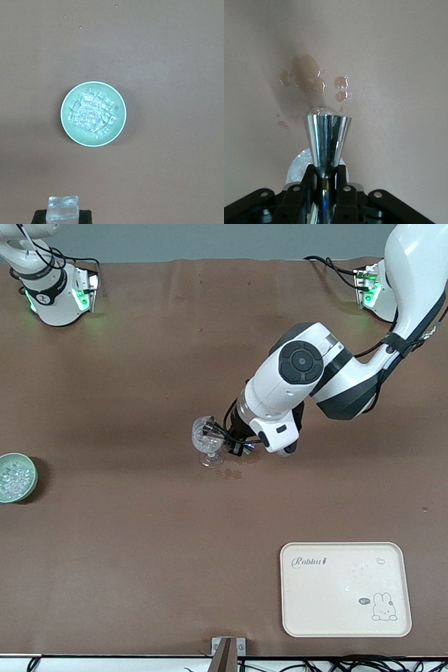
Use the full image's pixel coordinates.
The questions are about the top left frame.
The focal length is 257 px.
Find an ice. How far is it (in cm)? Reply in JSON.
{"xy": [95, 111], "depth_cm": 55.5}
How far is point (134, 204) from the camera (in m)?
0.61
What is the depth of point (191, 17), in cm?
54.5
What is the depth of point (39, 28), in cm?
54.9
